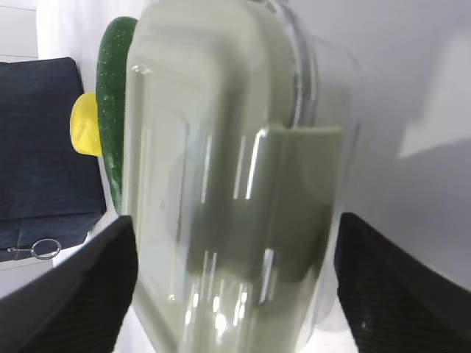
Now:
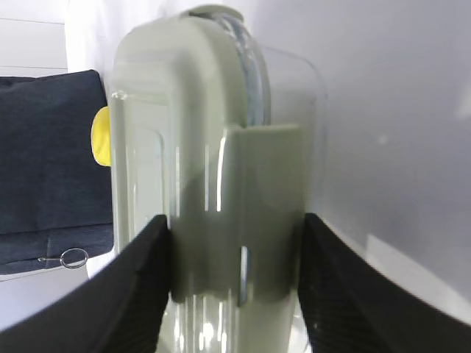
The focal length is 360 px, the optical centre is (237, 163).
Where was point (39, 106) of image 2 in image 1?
[13, 91]
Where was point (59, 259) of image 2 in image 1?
[30, 250]
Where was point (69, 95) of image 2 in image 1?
[45, 82]
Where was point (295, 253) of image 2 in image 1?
on the gripper
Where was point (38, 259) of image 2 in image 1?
[8, 250]
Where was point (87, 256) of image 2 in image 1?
[59, 247]
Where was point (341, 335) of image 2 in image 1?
on the gripper
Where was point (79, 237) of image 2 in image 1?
[53, 228]
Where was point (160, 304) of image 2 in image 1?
on the gripper
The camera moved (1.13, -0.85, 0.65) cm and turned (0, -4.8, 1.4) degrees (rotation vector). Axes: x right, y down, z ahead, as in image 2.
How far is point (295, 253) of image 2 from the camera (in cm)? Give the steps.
Match in image 1: it moves with the camera, so can't triangulate
Depth ≈ 10.3 cm
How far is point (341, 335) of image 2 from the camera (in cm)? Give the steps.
Match in image 1: it moves with the camera, so can't triangulate
Depth ≈ 7.6 cm
